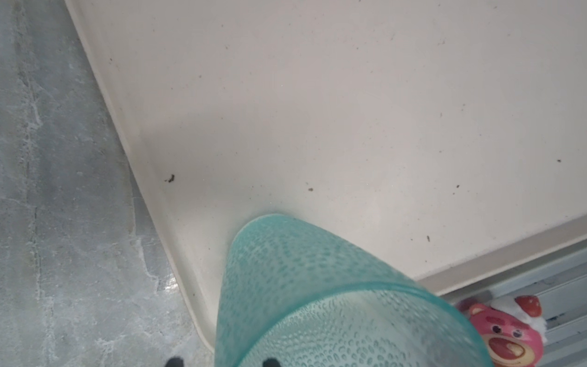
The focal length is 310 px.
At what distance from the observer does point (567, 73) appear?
8.95 inches

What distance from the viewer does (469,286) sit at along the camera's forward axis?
0.237m

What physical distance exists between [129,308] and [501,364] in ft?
0.765

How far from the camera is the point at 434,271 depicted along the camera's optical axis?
0.743 ft

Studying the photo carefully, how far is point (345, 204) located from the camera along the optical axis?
20.4 cm

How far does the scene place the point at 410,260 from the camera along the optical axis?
8.70 inches

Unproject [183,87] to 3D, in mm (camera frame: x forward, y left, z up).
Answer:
(167, 62, 50)

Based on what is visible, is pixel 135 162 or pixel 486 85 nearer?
pixel 135 162

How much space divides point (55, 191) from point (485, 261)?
27.3cm

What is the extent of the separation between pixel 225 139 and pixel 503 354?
206 millimetres

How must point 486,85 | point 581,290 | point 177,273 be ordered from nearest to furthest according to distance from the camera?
point 177,273 < point 486,85 < point 581,290

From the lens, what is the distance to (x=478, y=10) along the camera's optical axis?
20.6 cm

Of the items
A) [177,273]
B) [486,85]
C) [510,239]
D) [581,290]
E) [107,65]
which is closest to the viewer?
[107,65]

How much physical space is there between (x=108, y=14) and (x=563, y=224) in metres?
0.303

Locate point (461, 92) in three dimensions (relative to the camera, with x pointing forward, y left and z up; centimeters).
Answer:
(21.1, -9.4, 4.9)

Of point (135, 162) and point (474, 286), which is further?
point (474, 286)

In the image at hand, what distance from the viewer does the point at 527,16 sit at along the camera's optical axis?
0.215 meters

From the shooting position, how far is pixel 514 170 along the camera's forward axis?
9.03 inches

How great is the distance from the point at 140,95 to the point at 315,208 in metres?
0.120

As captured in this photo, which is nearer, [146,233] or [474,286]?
[146,233]

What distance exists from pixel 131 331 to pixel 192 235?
7.4 cm

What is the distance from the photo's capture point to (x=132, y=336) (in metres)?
0.183

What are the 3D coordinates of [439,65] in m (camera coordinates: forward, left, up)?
(0.205, -0.080, 0.063)
